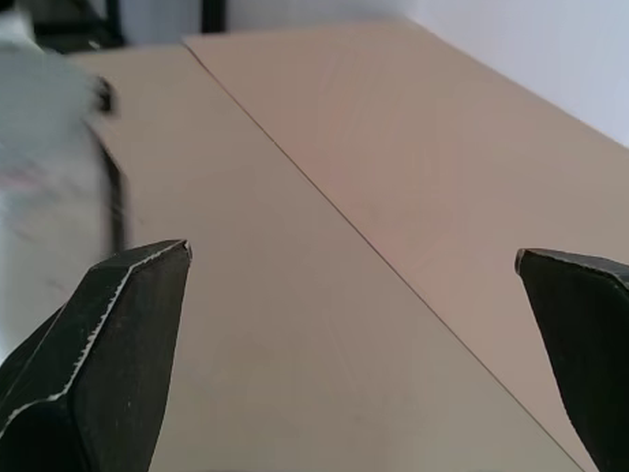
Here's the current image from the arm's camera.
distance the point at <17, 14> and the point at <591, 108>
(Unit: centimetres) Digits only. 64.2
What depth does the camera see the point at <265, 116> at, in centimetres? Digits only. 57.5
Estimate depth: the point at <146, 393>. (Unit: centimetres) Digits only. 7.8
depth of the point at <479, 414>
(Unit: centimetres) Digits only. 32.7
